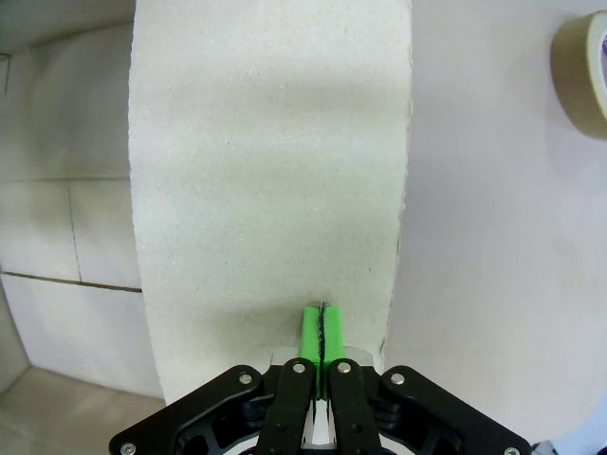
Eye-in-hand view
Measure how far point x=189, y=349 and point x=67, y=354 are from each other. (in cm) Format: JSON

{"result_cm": 24.9}

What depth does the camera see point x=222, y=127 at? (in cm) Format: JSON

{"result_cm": 12.8}

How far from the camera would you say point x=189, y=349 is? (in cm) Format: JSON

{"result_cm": 15.4}

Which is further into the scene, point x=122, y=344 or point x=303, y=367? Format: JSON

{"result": "point x=122, y=344"}

